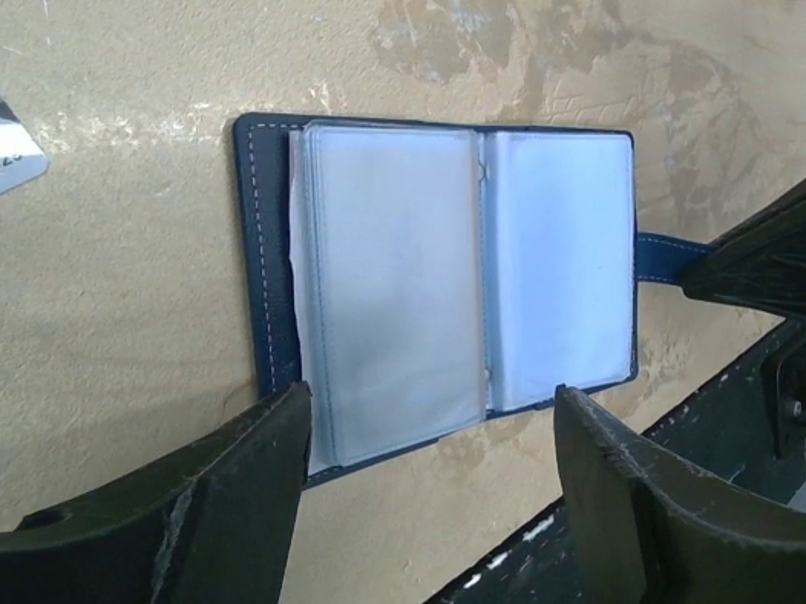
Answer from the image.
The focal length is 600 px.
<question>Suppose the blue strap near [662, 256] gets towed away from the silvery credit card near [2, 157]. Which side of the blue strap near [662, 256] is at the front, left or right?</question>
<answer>right</answer>
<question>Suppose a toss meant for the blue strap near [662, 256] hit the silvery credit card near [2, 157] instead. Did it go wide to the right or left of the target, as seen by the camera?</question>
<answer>left</answer>
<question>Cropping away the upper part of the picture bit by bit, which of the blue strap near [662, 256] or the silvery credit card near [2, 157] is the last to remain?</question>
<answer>the blue strap</answer>
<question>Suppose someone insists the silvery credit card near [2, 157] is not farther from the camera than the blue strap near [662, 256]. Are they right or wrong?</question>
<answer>right</answer>
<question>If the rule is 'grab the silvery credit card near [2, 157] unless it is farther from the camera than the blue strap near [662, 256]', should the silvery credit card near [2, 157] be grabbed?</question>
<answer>yes</answer>
